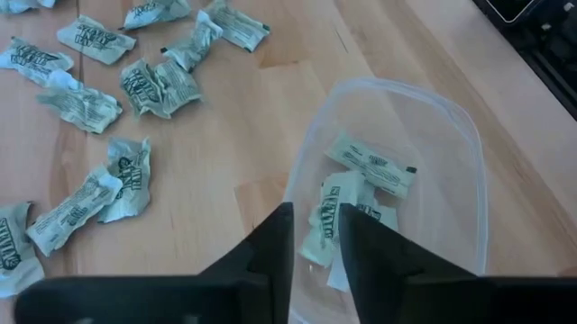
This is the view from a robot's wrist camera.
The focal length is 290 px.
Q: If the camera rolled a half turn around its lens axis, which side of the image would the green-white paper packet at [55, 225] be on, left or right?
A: right
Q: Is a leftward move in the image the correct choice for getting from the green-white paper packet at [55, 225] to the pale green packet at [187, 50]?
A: no
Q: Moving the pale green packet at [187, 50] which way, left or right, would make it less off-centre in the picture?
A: right
